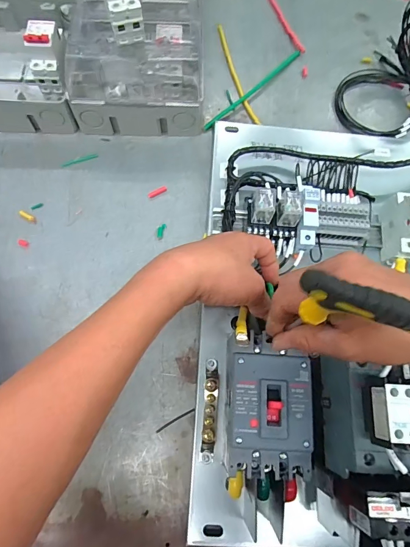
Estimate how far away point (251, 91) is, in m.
0.528
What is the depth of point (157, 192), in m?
0.471
